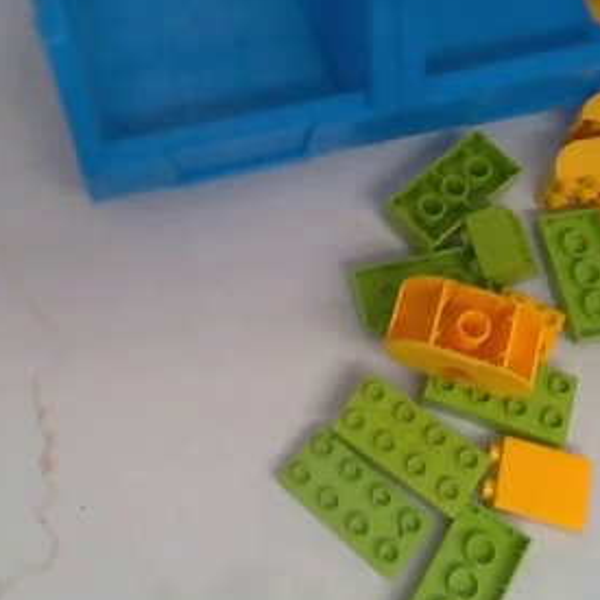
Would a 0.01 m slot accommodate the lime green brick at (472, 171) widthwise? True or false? False.
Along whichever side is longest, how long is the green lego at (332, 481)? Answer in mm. It measures roughly 63 mm.
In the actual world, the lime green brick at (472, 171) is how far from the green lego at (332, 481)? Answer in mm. It's about 171 mm.
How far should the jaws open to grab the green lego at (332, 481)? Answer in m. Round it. About 0.03 m.
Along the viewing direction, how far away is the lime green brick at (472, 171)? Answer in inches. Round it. 17 in, roughly.
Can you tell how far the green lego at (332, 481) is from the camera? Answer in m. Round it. That's 0.38 m.
